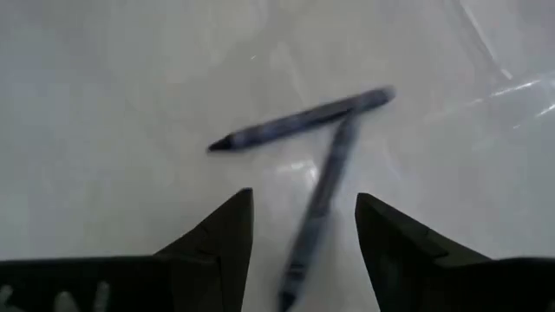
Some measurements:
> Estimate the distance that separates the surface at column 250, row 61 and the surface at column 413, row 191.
Straight line: 10.4 centimetres.
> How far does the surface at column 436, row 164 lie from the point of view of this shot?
Around 14.4 centimetres.
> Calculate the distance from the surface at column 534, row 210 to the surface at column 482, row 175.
That's roughly 3.2 centimetres.
